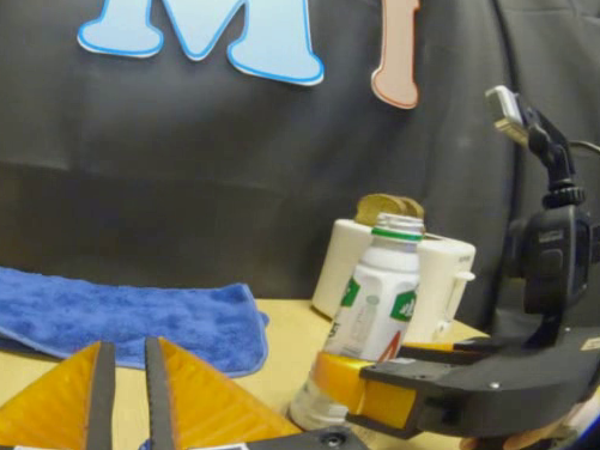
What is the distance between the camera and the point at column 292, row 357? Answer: 460 millimeters
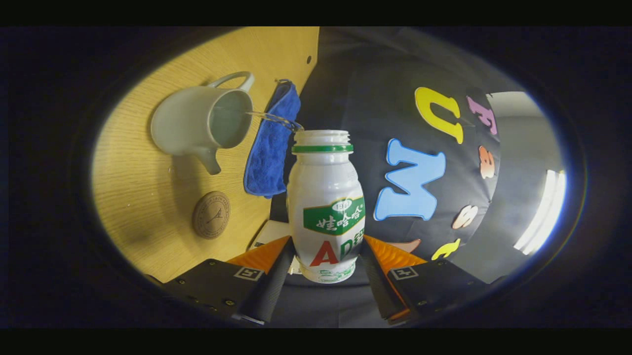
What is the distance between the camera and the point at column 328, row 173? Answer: 95 millimeters
